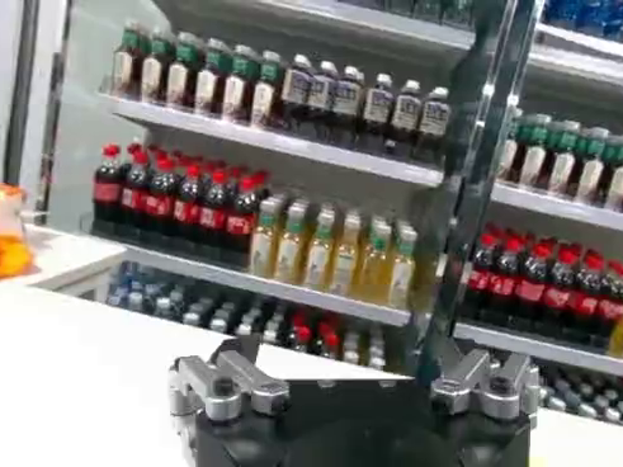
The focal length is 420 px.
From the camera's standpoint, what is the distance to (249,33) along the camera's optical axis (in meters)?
1.28

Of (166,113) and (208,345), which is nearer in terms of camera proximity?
(208,345)

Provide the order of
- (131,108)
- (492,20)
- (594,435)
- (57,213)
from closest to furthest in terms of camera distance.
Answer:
(594,435)
(492,20)
(131,108)
(57,213)

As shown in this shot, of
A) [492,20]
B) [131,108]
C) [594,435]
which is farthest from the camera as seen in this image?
[131,108]

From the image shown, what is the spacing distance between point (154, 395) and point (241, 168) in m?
0.95

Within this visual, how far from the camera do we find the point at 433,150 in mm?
1057

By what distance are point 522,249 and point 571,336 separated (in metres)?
0.26

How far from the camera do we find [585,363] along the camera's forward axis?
1008 mm

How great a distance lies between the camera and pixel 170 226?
1.08 metres

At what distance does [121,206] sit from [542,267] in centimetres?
107.7

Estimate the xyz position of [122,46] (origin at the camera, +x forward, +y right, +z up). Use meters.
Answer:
(1.058, -0.471, 0.466)

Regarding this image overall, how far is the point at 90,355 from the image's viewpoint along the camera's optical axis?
436mm

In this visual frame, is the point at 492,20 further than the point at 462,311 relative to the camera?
No

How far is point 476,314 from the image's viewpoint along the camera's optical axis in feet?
3.47

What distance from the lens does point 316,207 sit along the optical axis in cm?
114.7

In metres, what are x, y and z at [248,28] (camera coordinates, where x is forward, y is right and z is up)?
(1.270, -0.190, 0.616)

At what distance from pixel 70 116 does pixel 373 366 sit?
1244mm

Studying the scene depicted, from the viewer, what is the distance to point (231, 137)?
1029 mm

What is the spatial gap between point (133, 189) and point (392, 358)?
0.82 m

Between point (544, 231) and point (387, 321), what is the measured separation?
0.65 m

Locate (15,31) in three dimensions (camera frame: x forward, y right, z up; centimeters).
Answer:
(163.0, -112.7, 77.1)

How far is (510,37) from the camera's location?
0.90 metres

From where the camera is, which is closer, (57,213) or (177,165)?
(177,165)
